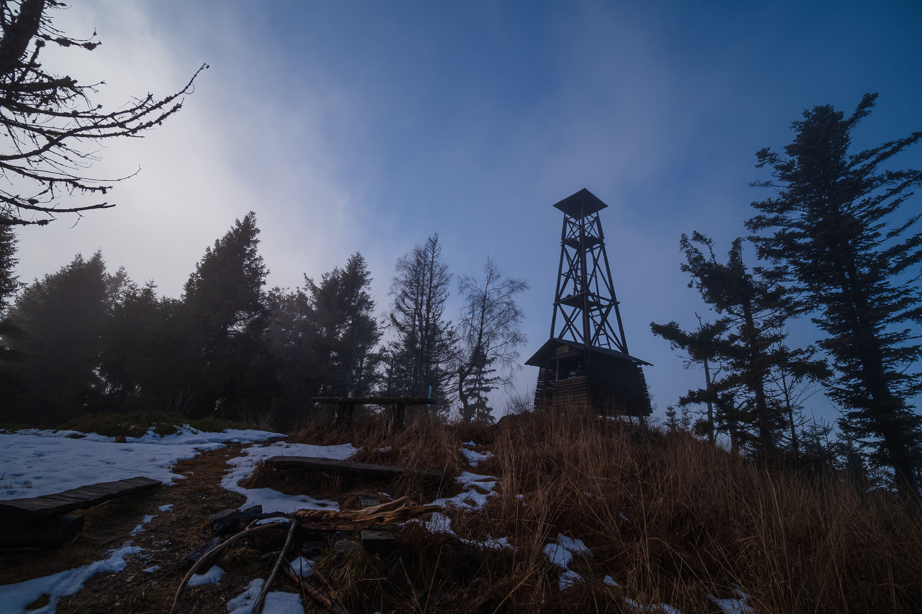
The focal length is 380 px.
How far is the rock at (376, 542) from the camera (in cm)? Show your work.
Edge pixels: (361, 540), (396, 540)
Actual size ≈ 24.1 cm
Apparent size = 396 - 361 = 35 px
Depth = focal length × actual size / apparent size = 380 × 24.1 / 35 = 261.7 cm
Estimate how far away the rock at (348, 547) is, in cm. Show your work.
Edge pixels: (333, 552), (360, 545)
Actual size ≈ 20.2 cm
Apparent size = √((360 - 333)² + (552 - 545)²) = 28 px
Depth = focal length × actual size / apparent size = 380 × 20.2 / 28 = 274.1 cm
